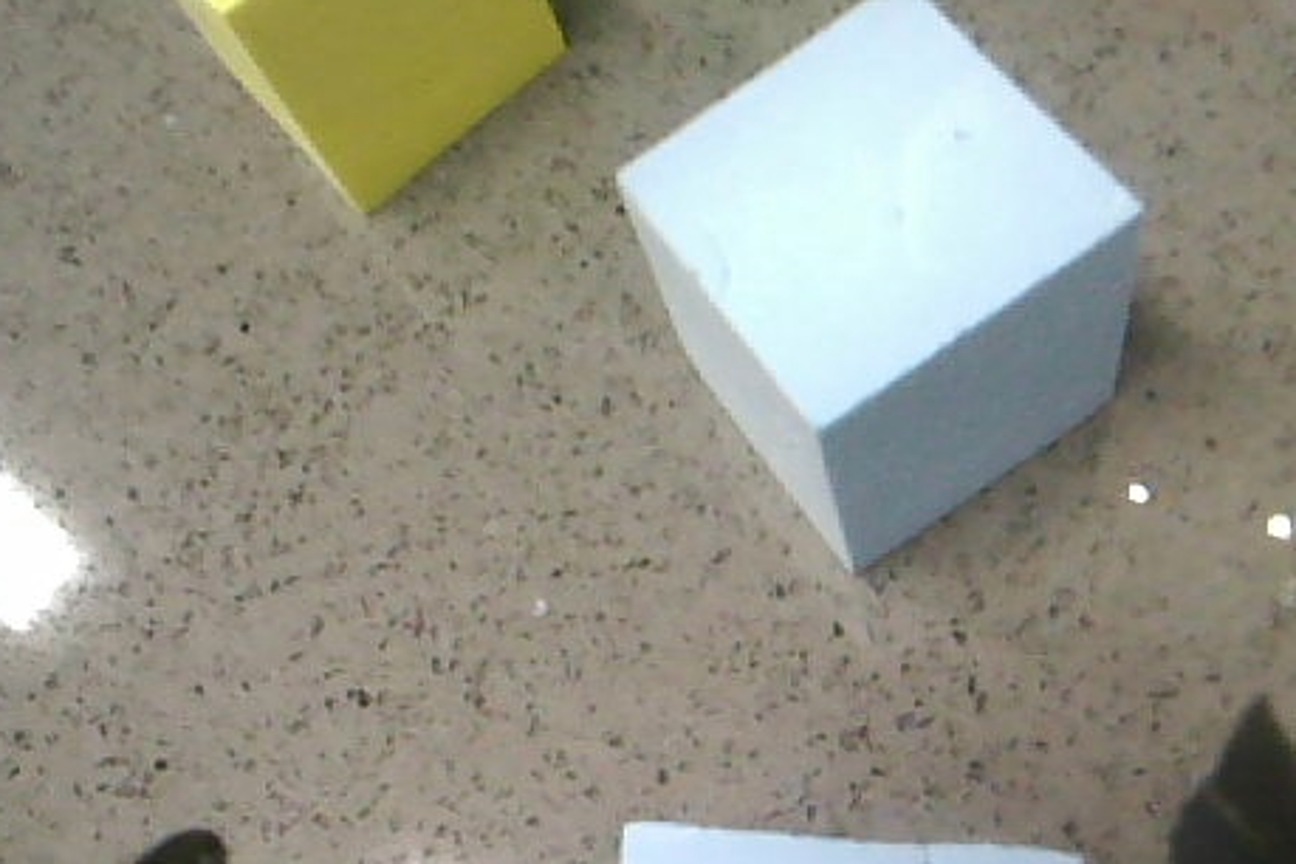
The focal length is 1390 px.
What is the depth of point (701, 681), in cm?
25.4
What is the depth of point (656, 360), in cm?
28.2
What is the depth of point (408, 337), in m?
0.296
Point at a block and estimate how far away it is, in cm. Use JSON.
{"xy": [896, 261], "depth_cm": 21.1}
